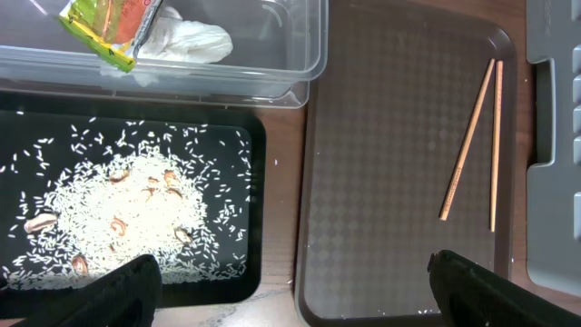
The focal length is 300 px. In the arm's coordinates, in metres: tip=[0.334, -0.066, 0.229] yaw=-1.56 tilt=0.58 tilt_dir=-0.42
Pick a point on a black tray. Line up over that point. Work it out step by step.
Black tray: pixel (412, 51)
Spot straight below the gripper: (234, 207)
Error right in the picture ≈ 0.227 m
Error up in the picture ≈ 0.203 m
Picture right, in the arm's axes = (cos(yaw), sin(yaw)) = (cos(-1.56), sin(-1.56)) = (0.011, -1.000)
Picture up, in the arm's axes = (-sin(yaw), cos(yaw)) = (1.000, 0.011)
Move = error right × picture right + error up × picture up = 0.227 × (0.011, -1.000) + 0.203 × (1.000, 0.011) = (0.205, -0.225) m
Target = tip + move = (0.334, -0.066) + (0.205, -0.225) = (0.539, -0.291) m
Length of the move = √(0.205² + (-0.225)²) = 0.304 m
Already lined up (within 0.02 m)? 0.304 ≥ 0.02, so no
